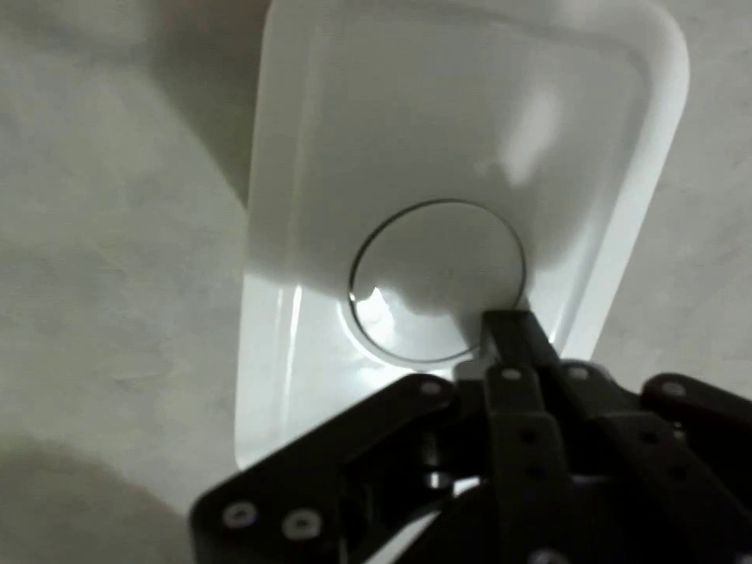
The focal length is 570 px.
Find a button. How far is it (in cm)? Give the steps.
Location: (430, 262)
Edge pixels: (372, 345), (495, 214)
Size in the image = √((495 - 372)² + (345 - 214)²) = 180 px
Real size ≈ 5.2 cm
Distance from the camera = focal length × real size / size in the image = 570 × 5.2 / 180 = 16.5 cm
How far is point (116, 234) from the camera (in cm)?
29.9
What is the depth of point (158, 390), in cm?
34.4
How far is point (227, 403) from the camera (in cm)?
35.8
